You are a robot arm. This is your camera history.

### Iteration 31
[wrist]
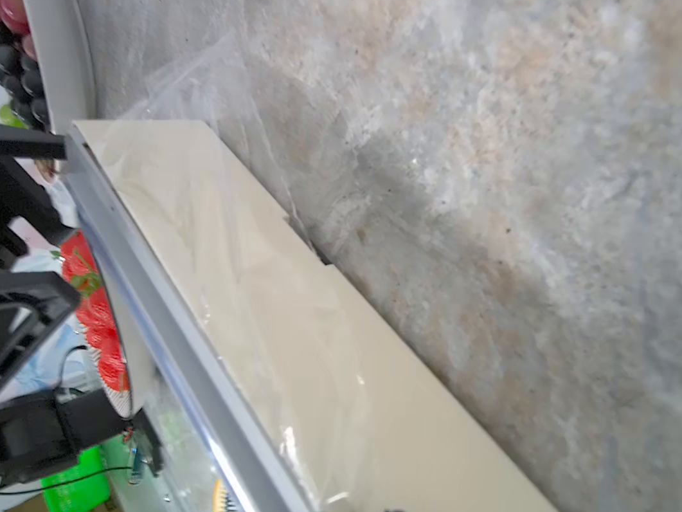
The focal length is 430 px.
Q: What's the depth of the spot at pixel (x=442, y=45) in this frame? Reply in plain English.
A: Measured from the camera, the spot at pixel (x=442, y=45) is 11 cm away.
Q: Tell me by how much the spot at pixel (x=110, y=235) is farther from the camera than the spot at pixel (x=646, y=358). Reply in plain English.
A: The depth of the spot at pixel (x=110, y=235) exceeds that of the spot at pixel (x=646, y=358) by 7 cm.

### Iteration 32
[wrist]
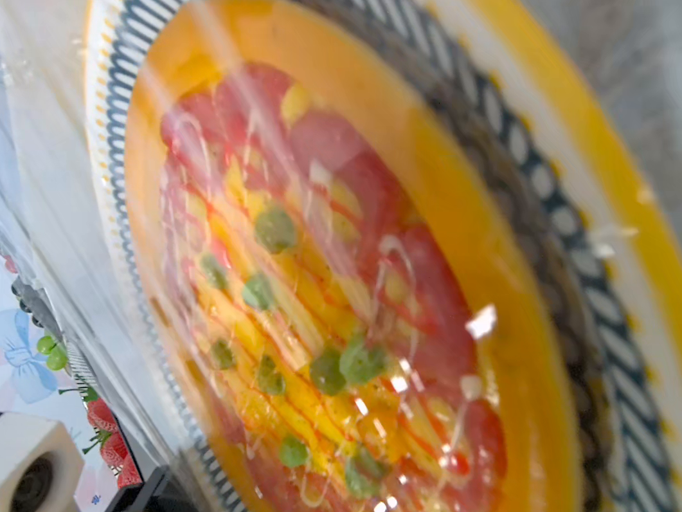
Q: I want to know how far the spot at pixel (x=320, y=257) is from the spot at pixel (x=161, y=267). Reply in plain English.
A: The straight-line distance between the spot at pixel (x=320, y=257) and the spot at pixel (x=161, y=267) is 9 cm.
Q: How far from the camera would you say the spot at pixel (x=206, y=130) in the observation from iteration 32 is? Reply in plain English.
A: The camera is separated from the spot at pixel (x=206, y=130) in the observation from iteration 32 by 11 cm.
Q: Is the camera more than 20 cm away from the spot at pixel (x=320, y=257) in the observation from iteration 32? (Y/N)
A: N
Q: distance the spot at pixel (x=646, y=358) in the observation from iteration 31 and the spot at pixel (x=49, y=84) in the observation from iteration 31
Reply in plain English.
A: The segment joining the spot at pixel (x=646, y=358) in the observation from iteration 31 and the spot at pixel (x=49, y=84) in the observation from iteration 31 has a length of 36 cm.
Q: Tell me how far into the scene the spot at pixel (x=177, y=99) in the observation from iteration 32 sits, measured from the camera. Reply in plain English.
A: The depth of the spot at pixel (x=177, y=99) in the observation from iteration 32 is 12 cm.
